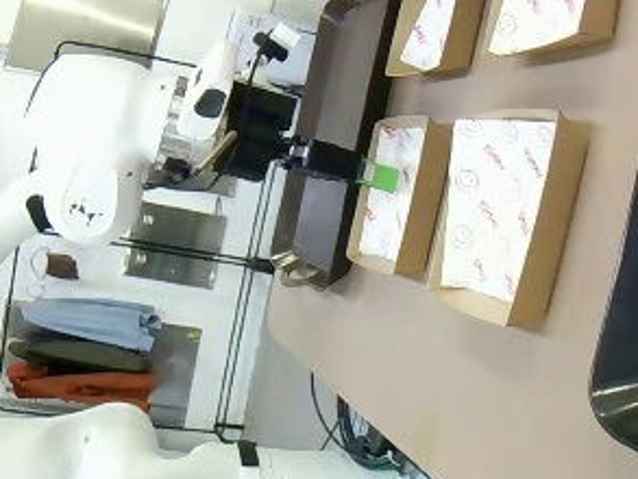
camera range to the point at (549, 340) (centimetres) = 48.6
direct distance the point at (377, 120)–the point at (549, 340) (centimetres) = 42.6
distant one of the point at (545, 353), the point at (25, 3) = point at (25, 3)
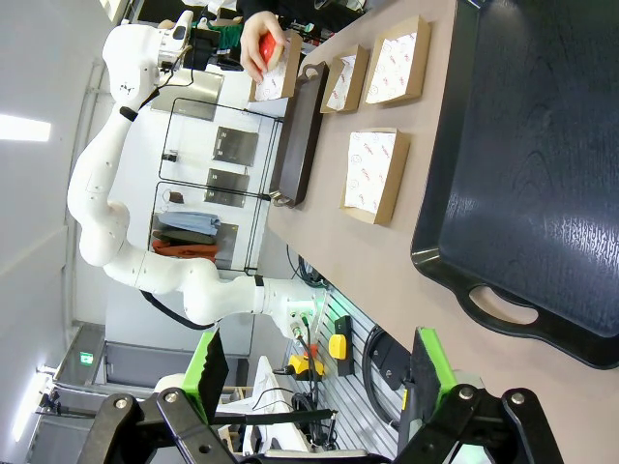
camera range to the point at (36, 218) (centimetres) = 254.8
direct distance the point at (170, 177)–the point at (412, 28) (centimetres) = 393.0
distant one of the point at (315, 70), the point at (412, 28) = point at (315, 70)
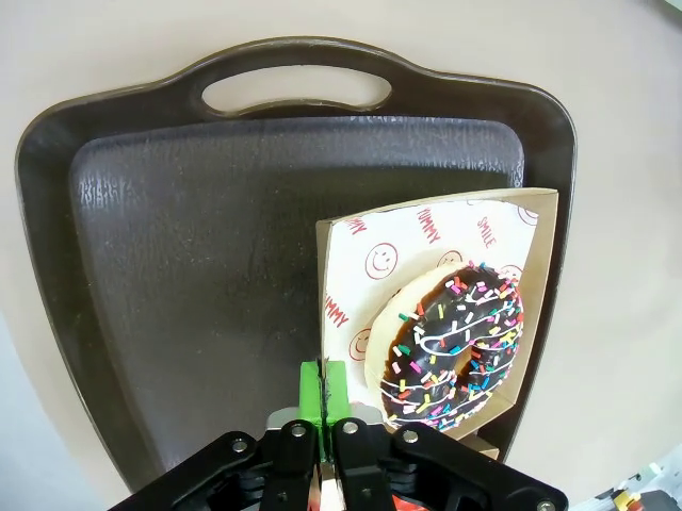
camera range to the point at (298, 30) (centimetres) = 16.6
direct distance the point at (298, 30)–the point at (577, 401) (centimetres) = 36.5
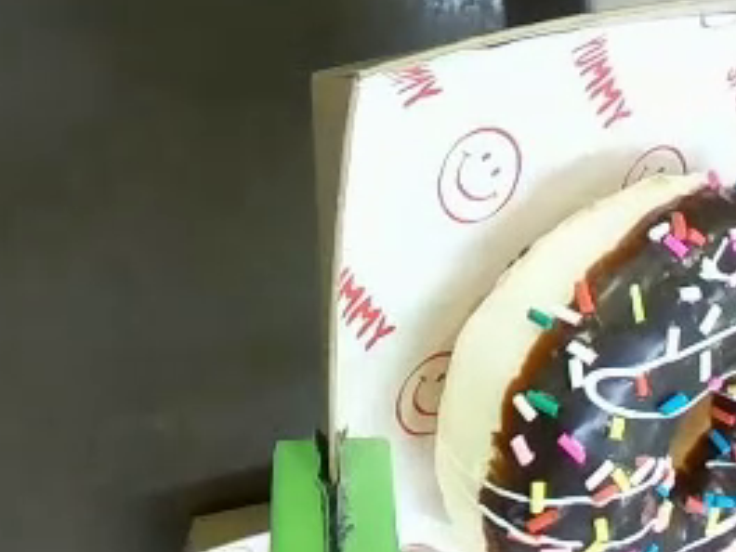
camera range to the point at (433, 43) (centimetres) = 30.2
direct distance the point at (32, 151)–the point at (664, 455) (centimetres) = 19.5
